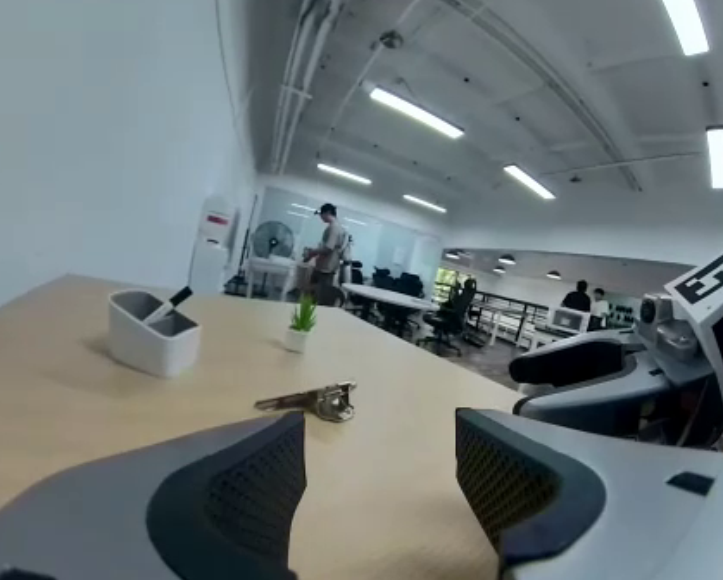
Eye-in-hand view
Which of the point at 401,61 and the point at 263,292 is at the front, depth-wise?

point at 401,61

How far are the point at 237,100 and the point at 290,68 from each other (feet)?

2.1

Estimate how far from the lens the point at 456,73 is. (in feet)

8.5

Quick one: depth of the point at 290,68 (feet)?

7.2

Looking at this photo, what's the depth of the point at 375,204 (feet)?

17.1

What distance separates the point at 237,100 from the camera (feet)?

7.2

Let me know the depth of the point at 589,185. (in feet)

12.1

